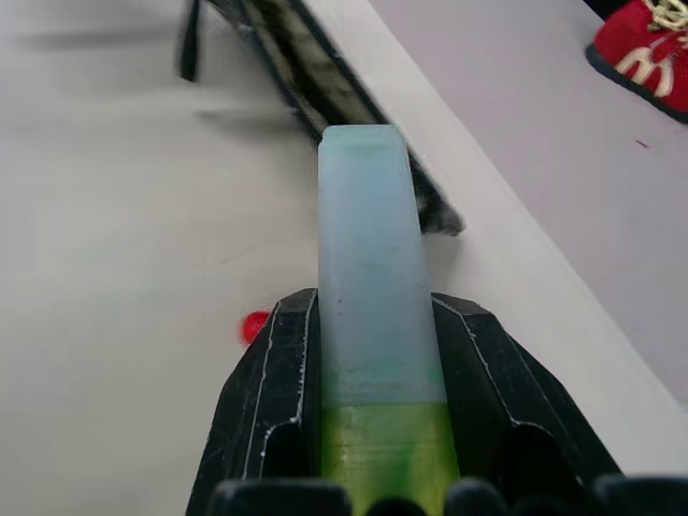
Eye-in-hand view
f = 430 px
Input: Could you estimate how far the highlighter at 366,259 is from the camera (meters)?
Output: 0.092
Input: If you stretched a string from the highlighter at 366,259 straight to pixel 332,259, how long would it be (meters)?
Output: 0.007
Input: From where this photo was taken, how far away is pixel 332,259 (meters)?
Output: 0.093
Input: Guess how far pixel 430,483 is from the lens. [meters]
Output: 0.070
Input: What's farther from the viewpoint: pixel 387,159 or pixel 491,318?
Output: pixel 387,159
